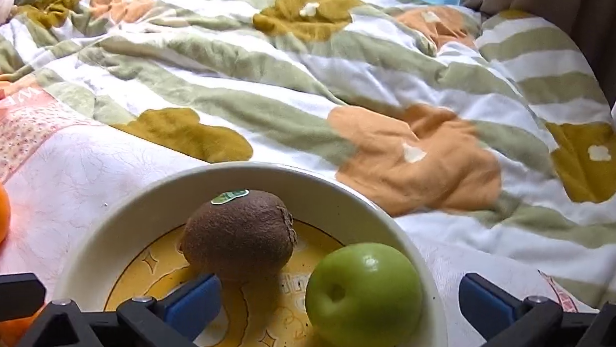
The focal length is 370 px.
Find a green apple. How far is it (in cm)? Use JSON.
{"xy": [364, 297], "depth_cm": 15.1}
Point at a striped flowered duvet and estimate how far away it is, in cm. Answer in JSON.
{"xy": [332, 56], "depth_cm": 69.1}
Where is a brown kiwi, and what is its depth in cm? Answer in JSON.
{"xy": [238, 234], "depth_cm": 18.0}
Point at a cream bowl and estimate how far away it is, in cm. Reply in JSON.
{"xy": [132, 211], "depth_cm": 19.8}
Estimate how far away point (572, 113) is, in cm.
67.2
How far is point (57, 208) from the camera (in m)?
0.23
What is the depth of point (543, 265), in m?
0.42
